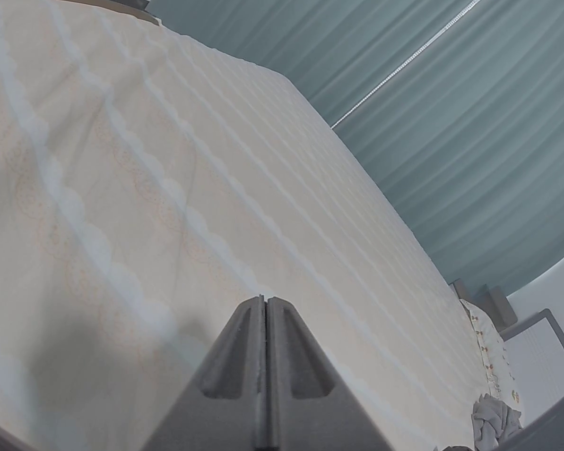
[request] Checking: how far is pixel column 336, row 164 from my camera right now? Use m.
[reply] I'd estimate 0.659 m.
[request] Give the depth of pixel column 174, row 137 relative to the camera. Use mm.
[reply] That's 212 mm.
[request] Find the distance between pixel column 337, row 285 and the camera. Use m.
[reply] It's 0.300 m away.
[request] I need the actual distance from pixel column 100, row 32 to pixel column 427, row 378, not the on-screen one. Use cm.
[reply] Approximately 69.6 cm.
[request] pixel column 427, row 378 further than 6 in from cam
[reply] yep
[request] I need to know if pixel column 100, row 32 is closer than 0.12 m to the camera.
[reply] nope
